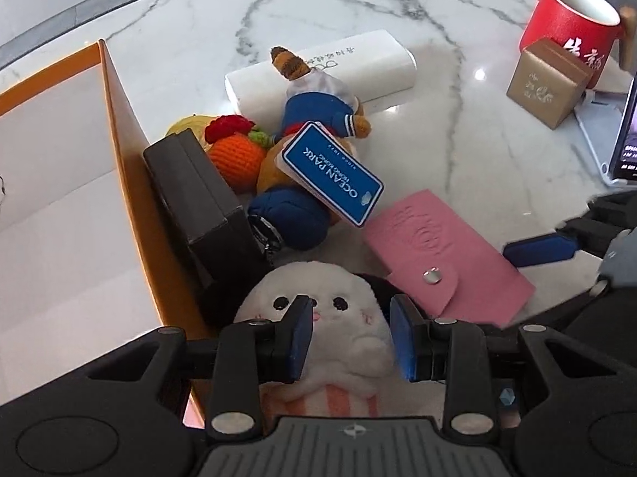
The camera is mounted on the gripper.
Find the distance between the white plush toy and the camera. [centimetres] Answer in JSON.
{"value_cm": 17.2}

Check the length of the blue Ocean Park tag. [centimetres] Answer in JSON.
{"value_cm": 6.0}

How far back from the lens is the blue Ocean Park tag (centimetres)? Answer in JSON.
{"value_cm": 22.7}

